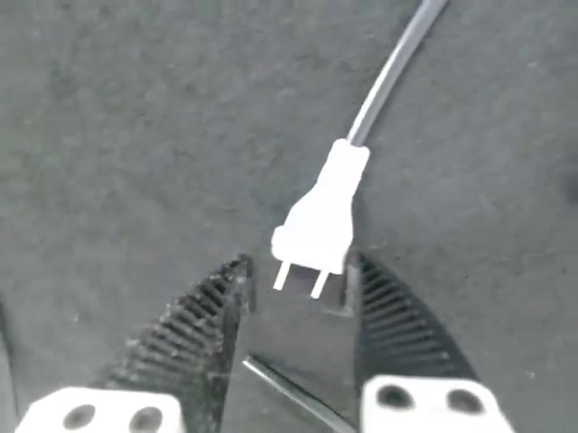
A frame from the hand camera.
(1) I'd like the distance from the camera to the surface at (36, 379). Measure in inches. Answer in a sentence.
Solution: Measured from the camera, the surface at (36, 379) is 7.4 inches away.
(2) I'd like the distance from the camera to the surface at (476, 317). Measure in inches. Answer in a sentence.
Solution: The depth of the surface at (476, 317) is 5.9 inches.
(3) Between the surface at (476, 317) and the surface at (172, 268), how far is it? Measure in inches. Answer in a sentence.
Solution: The distance of the surface at (172, 268) from the surface at (476, 317) is about 4.4 inches.
